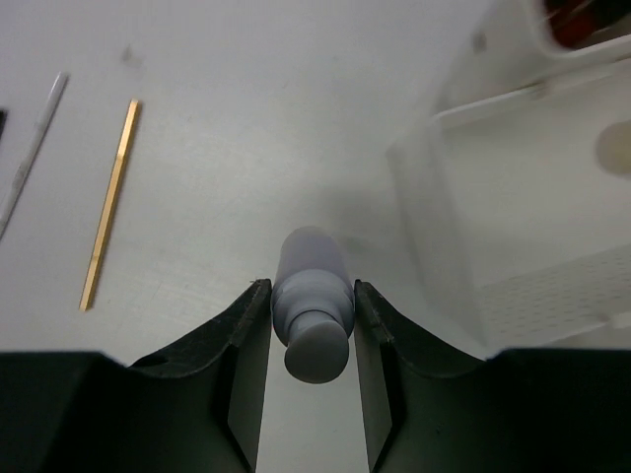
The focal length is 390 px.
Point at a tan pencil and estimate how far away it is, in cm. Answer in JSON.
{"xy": [108, 205], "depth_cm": 26.8}
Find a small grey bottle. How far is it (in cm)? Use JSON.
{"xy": [313, 272], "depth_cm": 13.1}
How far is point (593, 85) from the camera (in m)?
0.26
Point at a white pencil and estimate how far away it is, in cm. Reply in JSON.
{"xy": [35, 148], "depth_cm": 26.7}
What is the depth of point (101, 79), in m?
0.26
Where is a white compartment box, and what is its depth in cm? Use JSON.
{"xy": [513, 196], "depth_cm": 27.3}
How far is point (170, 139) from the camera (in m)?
0.27
